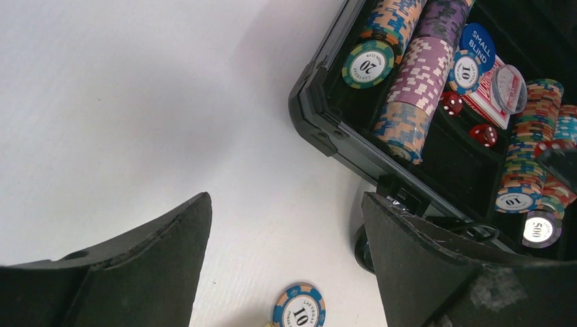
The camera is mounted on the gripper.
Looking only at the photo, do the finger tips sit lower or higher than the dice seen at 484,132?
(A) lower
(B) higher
(A)
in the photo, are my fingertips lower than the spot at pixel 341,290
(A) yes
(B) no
(B)
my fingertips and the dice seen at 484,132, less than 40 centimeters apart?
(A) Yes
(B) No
(A)
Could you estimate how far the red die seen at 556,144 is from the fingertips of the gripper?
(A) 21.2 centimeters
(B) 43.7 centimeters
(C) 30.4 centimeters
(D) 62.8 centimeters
(A)
